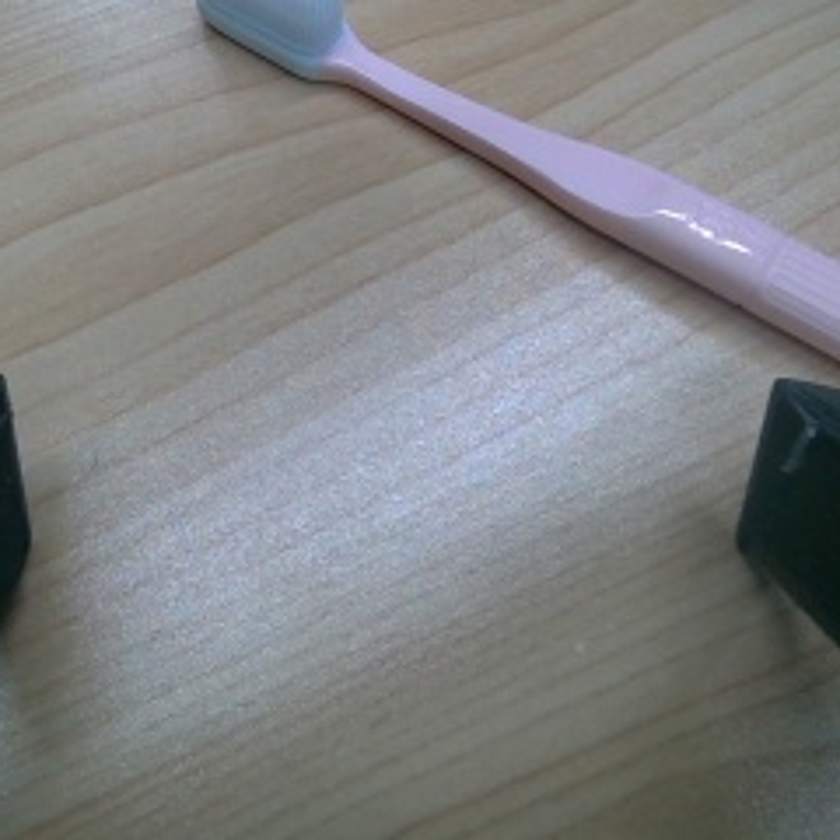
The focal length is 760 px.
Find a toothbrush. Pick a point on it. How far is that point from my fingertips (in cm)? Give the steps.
Where the fingertips would meet: at (404, 434), depth ≈ 11.2 cm
Toothbrush: at (680, 218), depth ≈ 11.4 cm
Ahead = object depth - fingertip depth = 11.4 - 11.2 = 0.2 cm
Right of the fingertips ≈ 4.2 cm
Down from the fingertips ≈ -3.2 cm
Distance = sqrt(ahead^2 + right^2 + down^2) = sqrt(0.2^2 + 4.2^2 + (-3.2)^2) = 5.3 cm
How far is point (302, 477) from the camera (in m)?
0.102
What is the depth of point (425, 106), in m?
0.123
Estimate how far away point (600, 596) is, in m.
0.097
